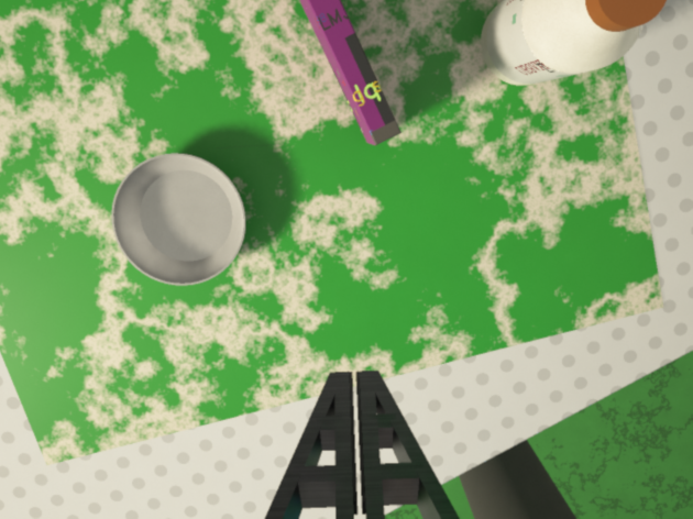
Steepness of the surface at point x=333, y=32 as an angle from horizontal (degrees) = 0
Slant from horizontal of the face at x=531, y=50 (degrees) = 90
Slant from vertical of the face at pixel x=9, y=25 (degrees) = 90
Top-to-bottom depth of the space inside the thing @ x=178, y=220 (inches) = 0.8
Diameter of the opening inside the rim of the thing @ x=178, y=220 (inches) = 3.3
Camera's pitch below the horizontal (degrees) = 78
